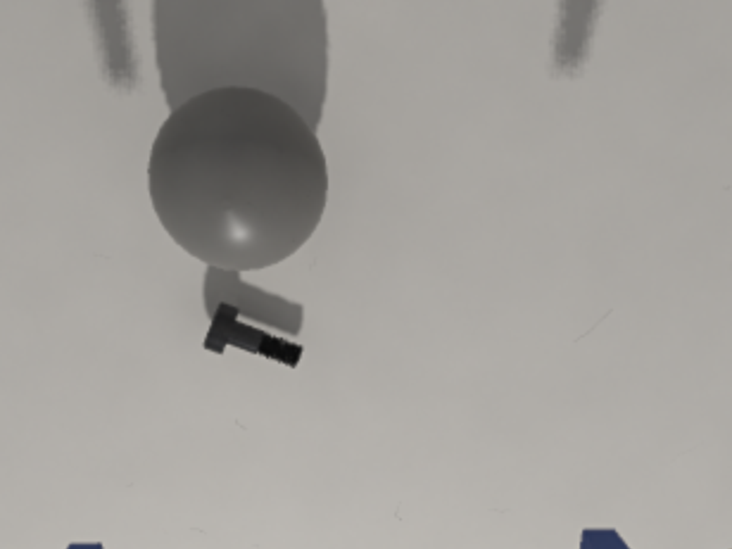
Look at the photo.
<question>Now determine: the bolt near (x=248, y=338) or the ball near (x=238, y=179), which is farther from the camera?</question>
<answer>bolt</answer>
<question>What's the distance from my viewpoint to point (x=424, y=524)? (Unit: cm) No need to be exact. Number only.</question>
<answer>21</answer>
<question>Give the depth of point (x=614, y=162) relative to the camera. (Unit: cm) No need to be exact. Number only.</question>
<answer>17</answer>
<question>Tell me the distance from the viewpoint to point (x=488, y=509). (Unit: cm) No need to be exact. Number only.</question>
<answer>21</answer>
